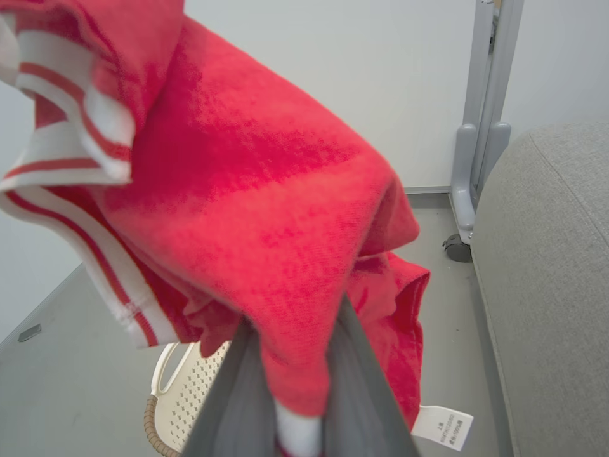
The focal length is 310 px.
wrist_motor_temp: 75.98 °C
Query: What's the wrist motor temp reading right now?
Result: The wrist motor temperature reads 75.98 °C.
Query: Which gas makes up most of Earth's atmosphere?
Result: Nitrogen
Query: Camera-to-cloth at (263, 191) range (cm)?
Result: 7.9 centimeters
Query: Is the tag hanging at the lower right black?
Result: No, that tag is white with some small dark printing on it.
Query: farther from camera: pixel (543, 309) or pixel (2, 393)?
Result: pixel (2, 393)
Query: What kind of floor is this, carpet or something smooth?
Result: It's a smooth, plain grey floor.
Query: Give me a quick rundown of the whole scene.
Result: A gripper is holding up a red fabric item with white and red striped trim, which fills much of the view. Behind it are a cream perforated basket on a grey floor, a grey upholstered piece on the right, and a metal stand on a caster. The walls are pale and mostly bare.
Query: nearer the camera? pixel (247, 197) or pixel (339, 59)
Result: pixel (247, 197)
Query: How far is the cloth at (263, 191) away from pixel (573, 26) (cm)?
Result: 77.3 centimeters
